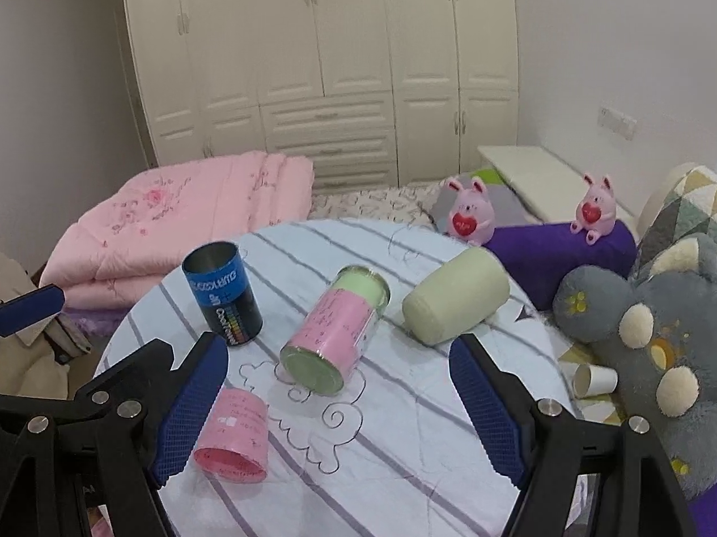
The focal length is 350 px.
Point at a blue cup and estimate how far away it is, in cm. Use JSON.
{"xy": [216, 272], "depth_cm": 33.4}
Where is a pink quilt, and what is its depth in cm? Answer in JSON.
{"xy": [140, 234], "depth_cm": 100.1}
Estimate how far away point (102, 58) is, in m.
2.441
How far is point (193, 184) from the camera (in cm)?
134.9
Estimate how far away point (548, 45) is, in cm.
130.1
